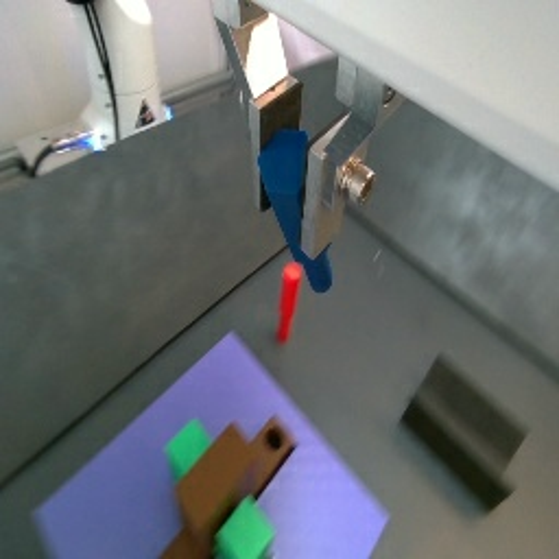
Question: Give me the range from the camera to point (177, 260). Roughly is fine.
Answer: ~48 centimeters

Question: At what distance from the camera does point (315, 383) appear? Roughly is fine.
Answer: ~46 centimeters

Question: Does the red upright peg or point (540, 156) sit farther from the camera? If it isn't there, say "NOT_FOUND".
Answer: the red upright peg

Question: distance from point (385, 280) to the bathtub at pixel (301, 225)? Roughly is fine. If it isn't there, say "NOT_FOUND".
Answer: NOT_FOUND

